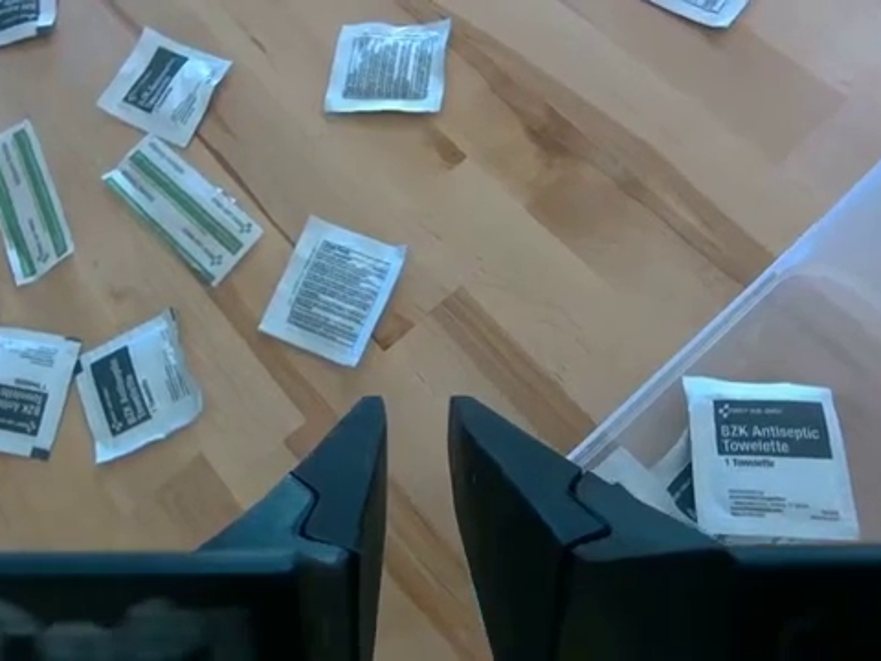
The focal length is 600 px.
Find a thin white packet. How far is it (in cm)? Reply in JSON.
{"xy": [138, 384], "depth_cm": 26.7}
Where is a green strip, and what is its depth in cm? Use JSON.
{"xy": [182, 201], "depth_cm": 28.9}
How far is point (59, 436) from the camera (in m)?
0.267
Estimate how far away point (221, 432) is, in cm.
25.6
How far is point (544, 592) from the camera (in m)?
0.067
